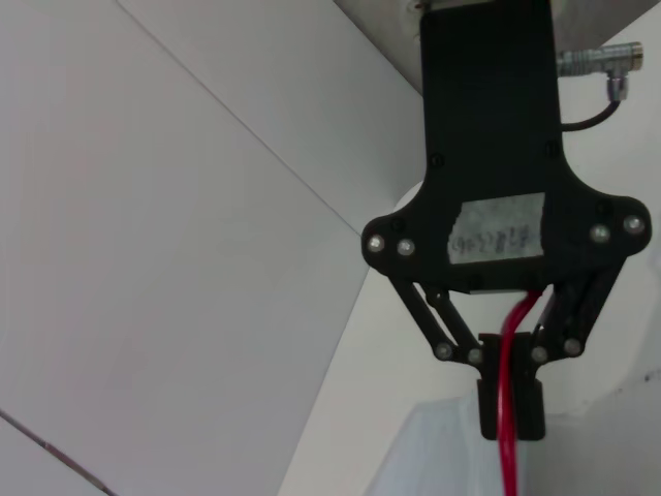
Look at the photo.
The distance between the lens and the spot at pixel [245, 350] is 47.8 centimetres.
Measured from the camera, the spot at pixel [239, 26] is 52.6 centimetres away.
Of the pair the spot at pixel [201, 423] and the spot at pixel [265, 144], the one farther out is the spot at pixel [265, 144].
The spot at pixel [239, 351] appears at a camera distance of 47.5 centimetres.
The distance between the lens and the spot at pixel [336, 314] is 53.1 centimetres.
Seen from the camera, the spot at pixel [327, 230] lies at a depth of 54.0 centimetres.
